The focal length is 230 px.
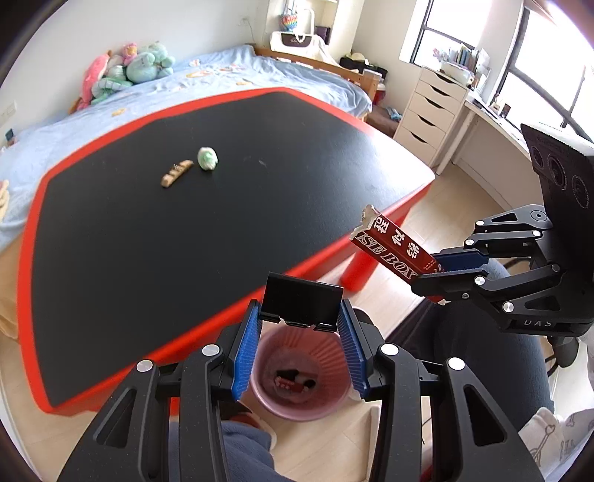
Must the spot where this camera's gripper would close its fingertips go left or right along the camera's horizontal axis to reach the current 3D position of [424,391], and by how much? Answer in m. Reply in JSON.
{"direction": "right", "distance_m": 0.044}

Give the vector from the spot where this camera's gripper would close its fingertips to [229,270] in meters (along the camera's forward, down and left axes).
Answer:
(0.073, -0.017, 0.065)

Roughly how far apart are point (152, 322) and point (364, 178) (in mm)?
324

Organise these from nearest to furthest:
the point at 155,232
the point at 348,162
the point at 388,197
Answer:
1. the point at 155,232
2. the point at 388,197
3. the point at 348,162

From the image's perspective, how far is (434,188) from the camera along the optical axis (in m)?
1.252

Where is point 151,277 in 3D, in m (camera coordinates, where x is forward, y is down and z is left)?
(0.185, 0.025, 0.142)

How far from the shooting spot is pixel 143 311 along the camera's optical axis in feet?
0.545

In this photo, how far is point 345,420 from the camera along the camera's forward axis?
0.505 m

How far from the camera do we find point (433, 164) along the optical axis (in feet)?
4.399

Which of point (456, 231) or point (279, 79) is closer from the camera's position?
point (279, 79)

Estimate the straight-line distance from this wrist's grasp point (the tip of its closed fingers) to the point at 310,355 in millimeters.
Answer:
509

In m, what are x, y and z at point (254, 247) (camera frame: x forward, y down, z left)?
(0.223, -0.004, 0.044)

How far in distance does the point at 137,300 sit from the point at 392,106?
2393mm

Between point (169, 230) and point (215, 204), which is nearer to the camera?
point (169, 230)

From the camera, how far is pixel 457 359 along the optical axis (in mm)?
64

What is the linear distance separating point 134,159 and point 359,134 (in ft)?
1.388

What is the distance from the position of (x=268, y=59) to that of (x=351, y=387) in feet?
5.355

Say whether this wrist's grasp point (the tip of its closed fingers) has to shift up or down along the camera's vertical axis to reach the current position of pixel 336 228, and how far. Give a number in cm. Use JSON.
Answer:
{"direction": "up", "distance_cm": 6.0}

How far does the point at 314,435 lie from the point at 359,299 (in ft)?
1.504

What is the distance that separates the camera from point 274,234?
236 millimetres

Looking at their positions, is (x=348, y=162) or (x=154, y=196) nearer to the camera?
(x=154, y=196)

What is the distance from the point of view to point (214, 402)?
2.31 inches

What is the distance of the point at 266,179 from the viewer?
0.933 ft

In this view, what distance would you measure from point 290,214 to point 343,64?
2159 mm

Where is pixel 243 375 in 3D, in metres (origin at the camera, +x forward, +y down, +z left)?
(0.077, 0.048, 0.022)

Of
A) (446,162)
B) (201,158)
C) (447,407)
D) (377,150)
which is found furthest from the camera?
(446,162)

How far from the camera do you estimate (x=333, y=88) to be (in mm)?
789
